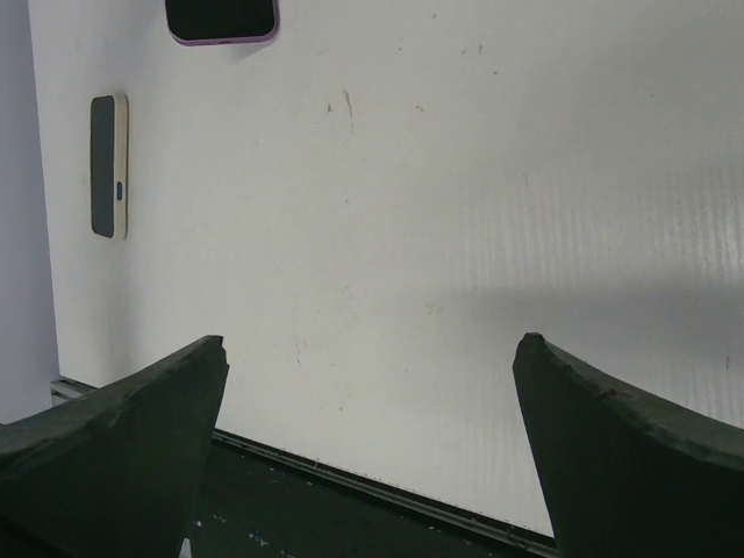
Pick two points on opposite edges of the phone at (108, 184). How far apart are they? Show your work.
Real size: about 14.6 cm
Edge pixels: (108, 95), (108, 237)
Apparent size = 237 - 95 = 142 px
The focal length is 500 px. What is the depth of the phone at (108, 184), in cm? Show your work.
Distance = focal length * real size / apparent size = 500 * 14.6 / 142 = 51.4 cm
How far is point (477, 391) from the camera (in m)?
0.255
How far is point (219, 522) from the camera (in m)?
0.438
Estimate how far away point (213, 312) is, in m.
0.421
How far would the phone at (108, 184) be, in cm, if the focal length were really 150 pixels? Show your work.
Distance = focal length * real size / apparent size = 150 * 14.6 / 142 = 15.4 cm
